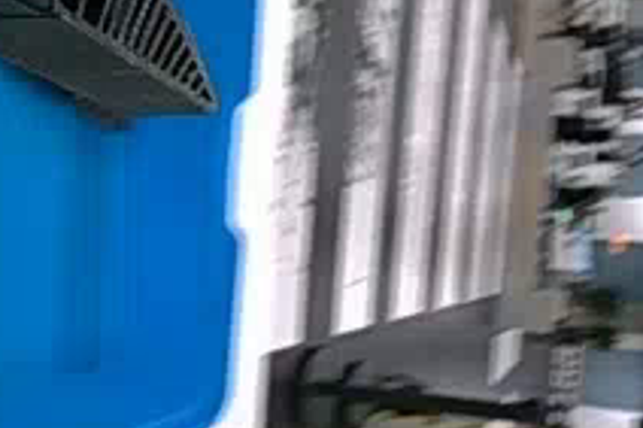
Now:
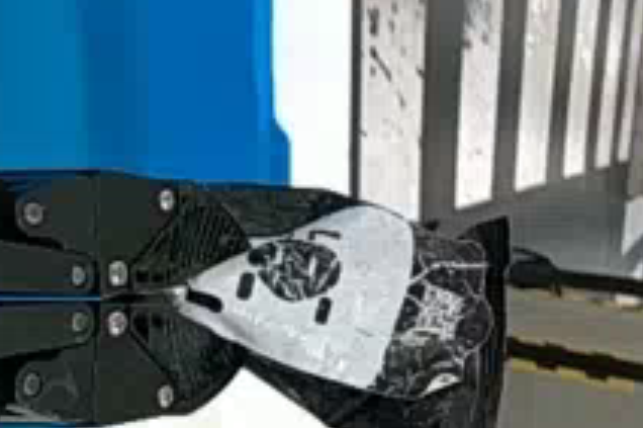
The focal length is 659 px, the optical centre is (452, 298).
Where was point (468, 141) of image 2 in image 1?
[348, 271]
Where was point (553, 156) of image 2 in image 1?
[427, 289]
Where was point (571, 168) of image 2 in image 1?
[444, 300]
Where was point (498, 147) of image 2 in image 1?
[376, 278]
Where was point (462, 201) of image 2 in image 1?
[344, 328]
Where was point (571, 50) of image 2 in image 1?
[443, 193]
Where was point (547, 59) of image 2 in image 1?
[423, 199]
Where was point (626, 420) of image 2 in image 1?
out of view
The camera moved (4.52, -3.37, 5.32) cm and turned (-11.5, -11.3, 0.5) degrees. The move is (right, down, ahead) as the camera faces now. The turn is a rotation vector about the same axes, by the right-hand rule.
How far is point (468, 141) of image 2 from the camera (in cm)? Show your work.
Match in image 1: (348, 271)
Lens distortion: small
With the camera's turn undone = (348, 271) rotated by (11.5, 11.3, -0.5) degrees = (477, 137)
Disparity in x = 477 - 468 = 9 px, too small to triangulate
Depth by eye ≈ 267.7 cm
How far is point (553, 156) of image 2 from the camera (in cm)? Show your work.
Match in image 1: (427, 289)
Lens distortion: small
With the camera's turn undone = (427, 289) rotated by (11.5, 11.3, -0.5) degrees = (559, 153)
Disparity in x = 559 - 553 = 6 px, too small to triangulate
Depth by eye ≈ 388.9 cm
